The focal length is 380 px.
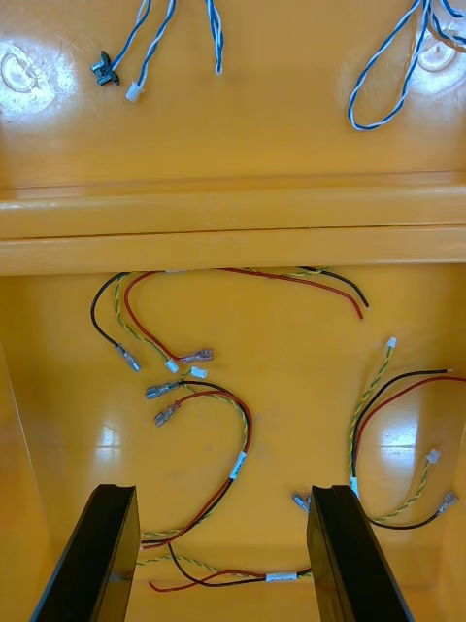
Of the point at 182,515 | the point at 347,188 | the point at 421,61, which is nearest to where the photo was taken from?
the point at 347,188

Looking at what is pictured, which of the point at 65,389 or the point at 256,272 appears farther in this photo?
the point at 65,389

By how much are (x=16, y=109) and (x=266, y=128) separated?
0.13 meters

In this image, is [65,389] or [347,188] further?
[65,389]

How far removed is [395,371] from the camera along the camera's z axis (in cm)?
23.8

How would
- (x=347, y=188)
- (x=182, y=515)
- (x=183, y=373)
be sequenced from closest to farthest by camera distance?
1. (x=347, y=188)
2. (x=183, y=373)
3. (x=182, y=515)

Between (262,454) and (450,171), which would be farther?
(262,454)

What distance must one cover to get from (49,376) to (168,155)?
0.16 m

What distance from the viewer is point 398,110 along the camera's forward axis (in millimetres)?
191

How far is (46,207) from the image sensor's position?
0.15 meters

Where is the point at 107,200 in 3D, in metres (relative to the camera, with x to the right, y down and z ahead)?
(-0.047, -0.044, 0.152)

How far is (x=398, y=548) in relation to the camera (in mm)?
283

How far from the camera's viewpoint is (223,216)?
0.15 meters

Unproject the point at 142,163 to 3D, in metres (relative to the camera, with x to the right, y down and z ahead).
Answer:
(-0.044, -0.079, 0.205)

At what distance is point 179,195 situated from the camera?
0.15 meters

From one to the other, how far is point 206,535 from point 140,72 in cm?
30.6

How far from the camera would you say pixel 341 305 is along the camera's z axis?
0.23m

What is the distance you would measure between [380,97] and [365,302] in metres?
0.11

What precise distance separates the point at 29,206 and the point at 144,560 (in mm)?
279

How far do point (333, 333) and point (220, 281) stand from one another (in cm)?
7.5

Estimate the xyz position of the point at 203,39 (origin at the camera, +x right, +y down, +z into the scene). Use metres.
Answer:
(-0.010, -0.132, 0.184)

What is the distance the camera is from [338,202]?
0.480 ft

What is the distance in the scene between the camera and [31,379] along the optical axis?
0.25 m
